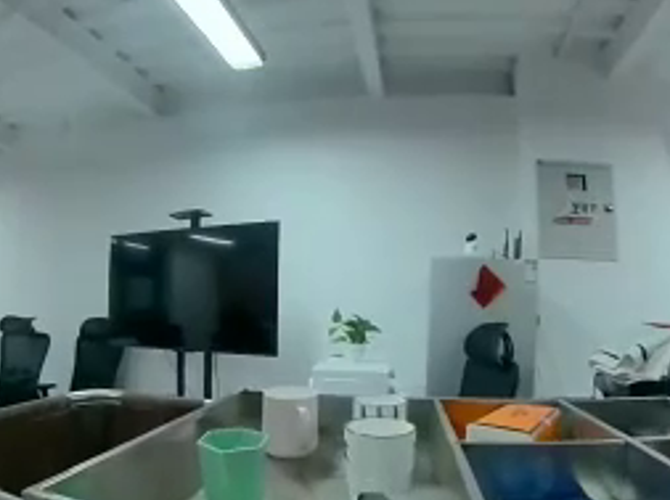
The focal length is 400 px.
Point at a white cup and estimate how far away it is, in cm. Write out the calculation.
Location: (382, 443)
Edges: (348, 460), (414, 460)
Apparent span = 414 - 348 = 66 px
Actual span ≈ 6.9 cm
Depth = focal length · actual span / apparent span = 400 · 6.9 / 66 = 41.8 cm
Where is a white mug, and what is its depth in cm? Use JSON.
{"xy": [287, 411], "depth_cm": 53.6}
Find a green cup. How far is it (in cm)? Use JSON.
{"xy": [229, 453], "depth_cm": 33.3}
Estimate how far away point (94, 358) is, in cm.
248.2
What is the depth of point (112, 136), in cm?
271.2
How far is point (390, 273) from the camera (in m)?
2.345
